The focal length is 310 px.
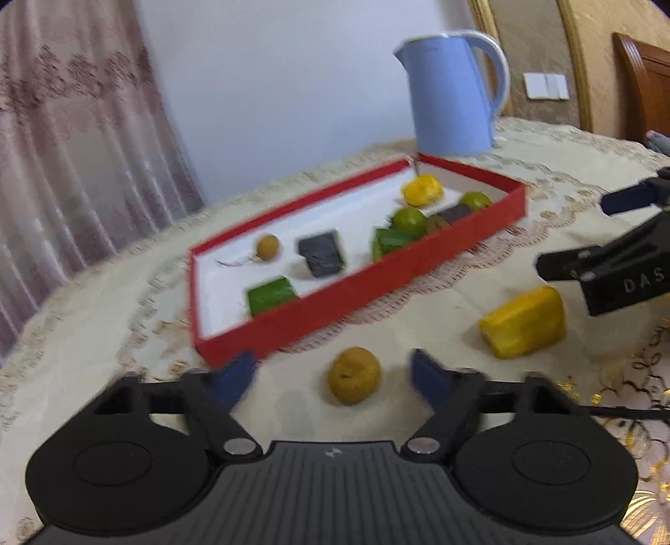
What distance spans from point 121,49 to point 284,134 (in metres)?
0.826

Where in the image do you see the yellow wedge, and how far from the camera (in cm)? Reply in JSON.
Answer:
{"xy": [523, 321], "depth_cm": 14.2}

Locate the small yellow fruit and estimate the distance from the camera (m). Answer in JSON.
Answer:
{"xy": [354, 374], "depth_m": 0.149}

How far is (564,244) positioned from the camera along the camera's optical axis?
0.710ft

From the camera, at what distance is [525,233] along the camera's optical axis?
0.803 ft

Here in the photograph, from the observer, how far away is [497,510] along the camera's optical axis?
3.7 centimetres

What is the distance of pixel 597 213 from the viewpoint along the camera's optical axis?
0.235 metres

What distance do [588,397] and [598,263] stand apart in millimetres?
67

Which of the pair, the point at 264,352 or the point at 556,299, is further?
the point at 264,352

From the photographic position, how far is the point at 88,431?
5.2 centimetres

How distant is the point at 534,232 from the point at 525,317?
146 mm

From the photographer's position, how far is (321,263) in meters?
0.249

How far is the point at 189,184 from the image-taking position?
124.1cm

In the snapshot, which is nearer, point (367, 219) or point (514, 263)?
point (514, 263)

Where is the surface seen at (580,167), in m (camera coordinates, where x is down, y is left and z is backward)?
(-0.169, -0.377, -0.344)

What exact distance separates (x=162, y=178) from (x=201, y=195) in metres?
0.217

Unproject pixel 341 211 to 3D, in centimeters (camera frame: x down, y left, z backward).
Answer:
(-8.0, -1.1, -37.2)

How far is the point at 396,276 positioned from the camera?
8.63 inches

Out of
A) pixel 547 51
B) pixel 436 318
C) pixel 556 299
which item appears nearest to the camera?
pixel 556 299
